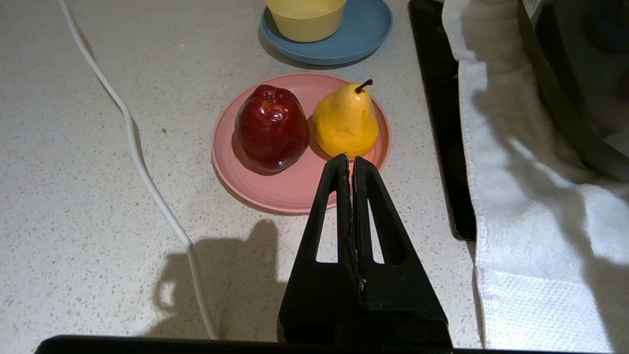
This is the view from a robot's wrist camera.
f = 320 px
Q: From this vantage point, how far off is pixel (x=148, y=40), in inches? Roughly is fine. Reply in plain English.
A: That's 20 inches.
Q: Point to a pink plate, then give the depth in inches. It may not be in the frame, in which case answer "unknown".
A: (x=295, y=190), 14 inches
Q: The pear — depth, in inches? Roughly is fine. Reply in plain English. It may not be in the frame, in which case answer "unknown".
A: Close to 13 inches.
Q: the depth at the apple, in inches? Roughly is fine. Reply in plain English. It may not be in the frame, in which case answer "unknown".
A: About 12 inches.
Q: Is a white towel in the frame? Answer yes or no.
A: Yes
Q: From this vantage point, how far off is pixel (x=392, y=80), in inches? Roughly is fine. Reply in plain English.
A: I'd estimate 18 inches.
